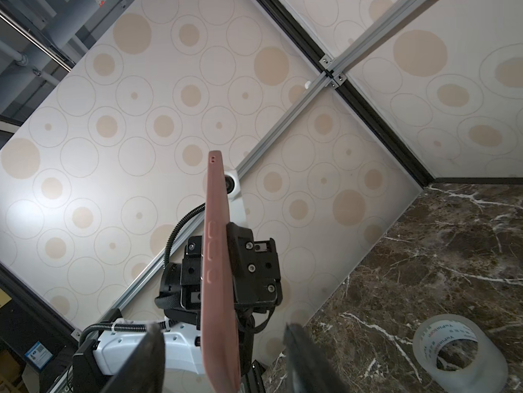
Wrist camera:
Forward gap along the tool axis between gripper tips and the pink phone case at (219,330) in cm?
1.2 cm.
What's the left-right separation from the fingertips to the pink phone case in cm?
0.3 cm to the left.
